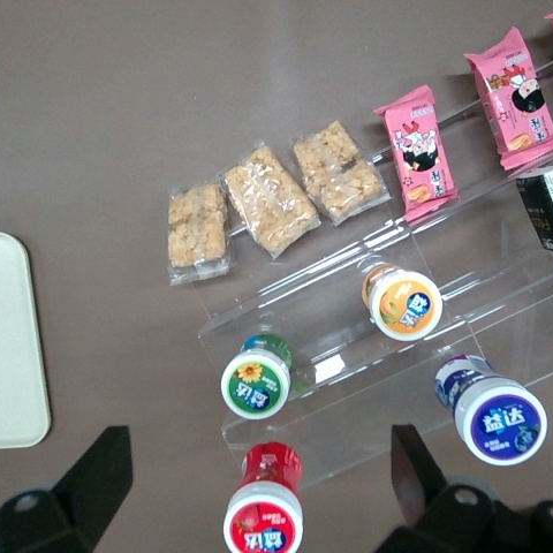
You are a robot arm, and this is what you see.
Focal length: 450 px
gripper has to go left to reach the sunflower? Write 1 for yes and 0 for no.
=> 1
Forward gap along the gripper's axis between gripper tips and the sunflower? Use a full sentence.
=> Moving straight along its axis, the tool tip reaches the level of the sunflower after 19.8 centimeters.
